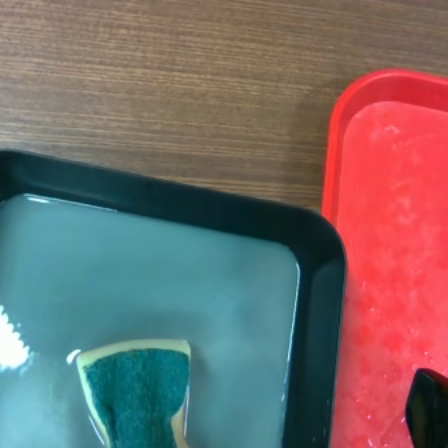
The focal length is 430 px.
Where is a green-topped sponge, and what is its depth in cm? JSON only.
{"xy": [142, 406], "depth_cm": 19.2}
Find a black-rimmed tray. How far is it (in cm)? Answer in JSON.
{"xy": [127, 215], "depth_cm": 24.0}
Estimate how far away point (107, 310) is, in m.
0.228
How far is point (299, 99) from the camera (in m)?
0.274
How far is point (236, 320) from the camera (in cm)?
23.3
